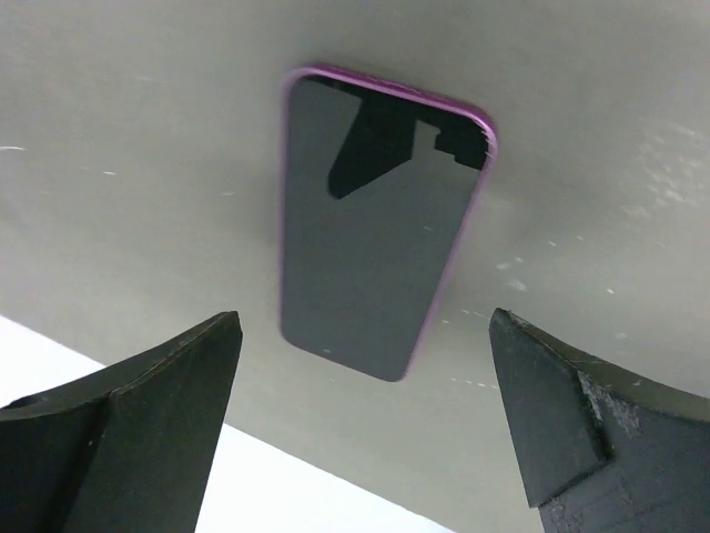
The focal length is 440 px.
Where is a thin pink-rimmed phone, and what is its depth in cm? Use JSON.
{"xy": [388, 160], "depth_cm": 14.4}
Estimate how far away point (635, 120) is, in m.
0.12
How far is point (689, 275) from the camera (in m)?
0.14
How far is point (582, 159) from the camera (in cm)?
12.8
